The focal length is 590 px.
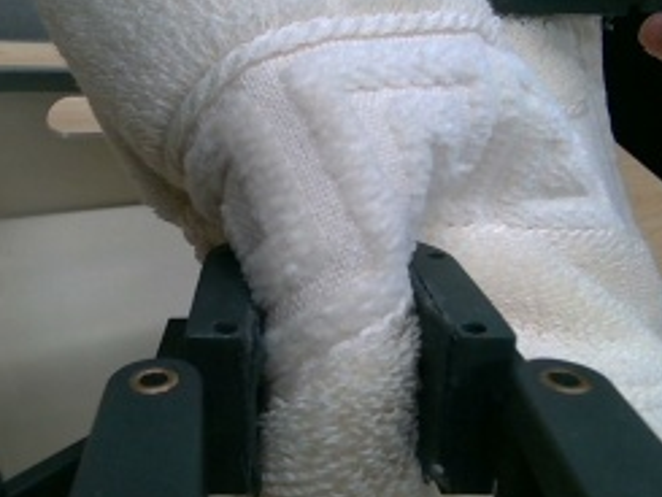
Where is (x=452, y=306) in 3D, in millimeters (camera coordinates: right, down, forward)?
(17, 8, 84)

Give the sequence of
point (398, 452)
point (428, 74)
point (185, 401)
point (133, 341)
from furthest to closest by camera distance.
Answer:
point (133, 341)
point (428, 74)
point (398, 452)
point (185, 401)

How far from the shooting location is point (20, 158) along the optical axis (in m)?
0.28

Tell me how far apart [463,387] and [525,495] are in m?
0.01

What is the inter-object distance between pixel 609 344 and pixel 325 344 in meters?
0.08

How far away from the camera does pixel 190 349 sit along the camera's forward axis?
75mm

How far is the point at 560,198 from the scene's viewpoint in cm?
13.4

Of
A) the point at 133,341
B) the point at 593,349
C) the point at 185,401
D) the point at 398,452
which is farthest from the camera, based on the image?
the point at 133,341

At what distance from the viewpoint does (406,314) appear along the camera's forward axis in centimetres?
8.8

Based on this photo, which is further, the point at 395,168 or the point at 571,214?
the point at 571,214

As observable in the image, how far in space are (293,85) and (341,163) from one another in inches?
0.56

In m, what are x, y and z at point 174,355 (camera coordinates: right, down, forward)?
(-0.022, 0.015, 0.081)

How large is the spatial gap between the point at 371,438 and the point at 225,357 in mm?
25

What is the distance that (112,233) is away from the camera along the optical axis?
32.0cm

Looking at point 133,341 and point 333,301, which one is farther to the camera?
point 133,341

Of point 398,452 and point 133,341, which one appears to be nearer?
point 398,452

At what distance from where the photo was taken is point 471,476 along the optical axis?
8.4 centimetres

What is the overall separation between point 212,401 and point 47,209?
276 millimetres

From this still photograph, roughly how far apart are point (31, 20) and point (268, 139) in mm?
1691

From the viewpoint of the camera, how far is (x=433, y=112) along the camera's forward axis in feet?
0.34

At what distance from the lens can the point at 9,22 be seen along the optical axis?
1428 millimetres

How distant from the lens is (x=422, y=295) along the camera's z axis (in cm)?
8.8

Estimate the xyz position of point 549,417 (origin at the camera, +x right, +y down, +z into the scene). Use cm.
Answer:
(2.4, 1.9, 6.7)
